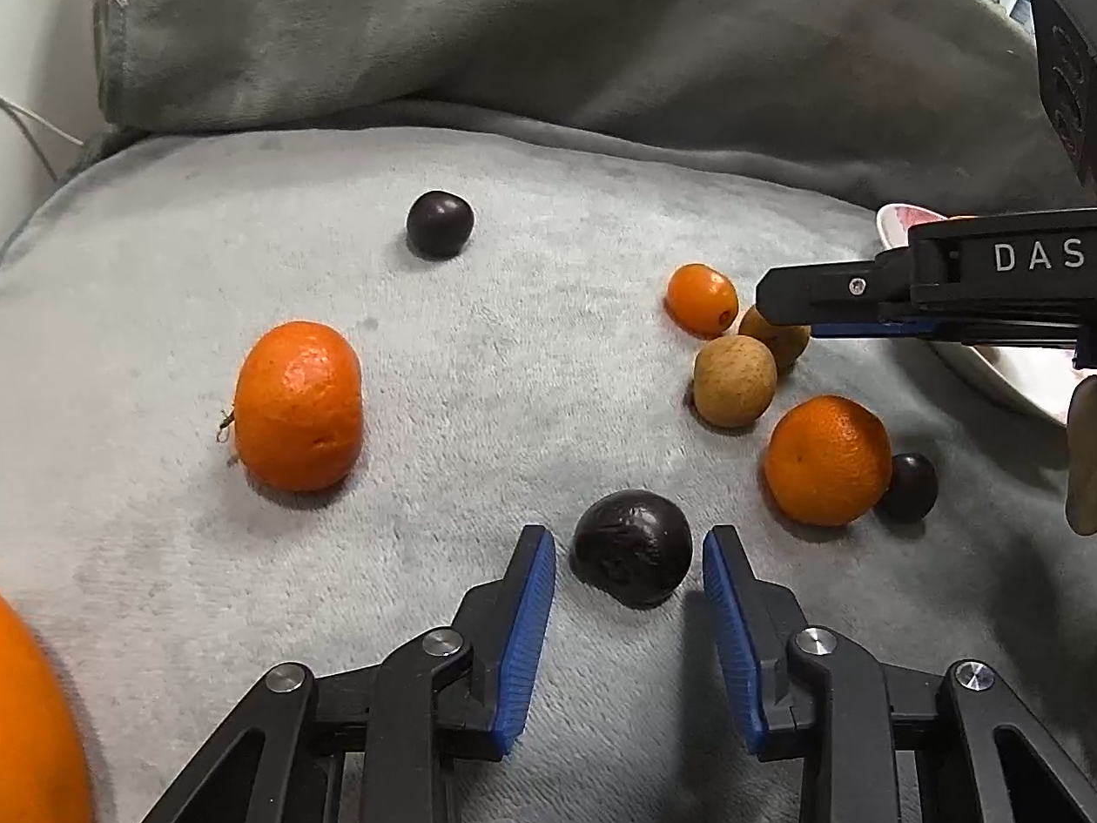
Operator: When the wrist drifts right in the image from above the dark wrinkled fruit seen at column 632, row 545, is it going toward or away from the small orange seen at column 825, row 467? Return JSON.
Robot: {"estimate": "toward"}
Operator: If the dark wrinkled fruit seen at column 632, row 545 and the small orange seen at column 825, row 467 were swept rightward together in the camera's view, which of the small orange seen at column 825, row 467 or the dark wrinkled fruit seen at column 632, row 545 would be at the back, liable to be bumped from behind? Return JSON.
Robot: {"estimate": "the dark wrinkled fruit"}
